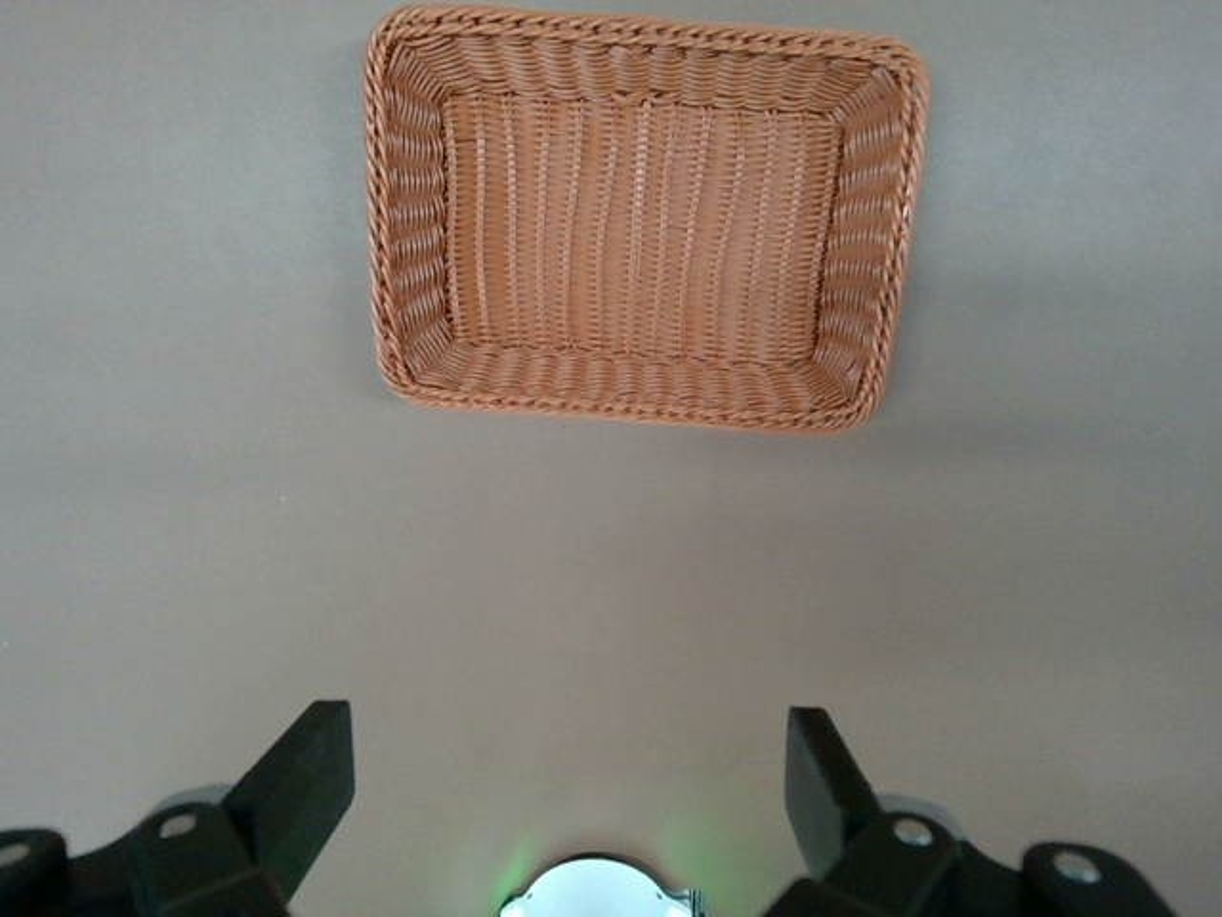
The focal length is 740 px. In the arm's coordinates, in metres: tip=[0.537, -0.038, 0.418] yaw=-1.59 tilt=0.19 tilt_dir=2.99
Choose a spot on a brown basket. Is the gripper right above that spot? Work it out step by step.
Brown basket: pixel (638, 218)
Where the gripper would land: (614, 413)
Gap right in the picture ≈ 0.018 m
Gap up in the picture ≈ 0.130 m
Picture right, in the arm's axes = (cos(yaw), sin(yaw)) = (cos(-1.59), sin(-1.59)) = (-0.019, -1.000)
Picture up, in the arm's axes = (-sin(yaw), cos(yaw)) = (1.000, -0.019)
Move = gap right * picture right + gap up * picture up = 0.018 * (-0.019, -1.000) + 0.130 * (1.000, -0.019) = (0.130, -0.020) m
Goal = tip + move = (0.537, -0.038) + (0.130, -0.020) = (0.667, -0.058) m
Distance to move = sqrt(0.130^2 + (-0.020)^2) = 0.132 m
Lined up (within 0.02 m)? 0.132 >= 0.02, so no
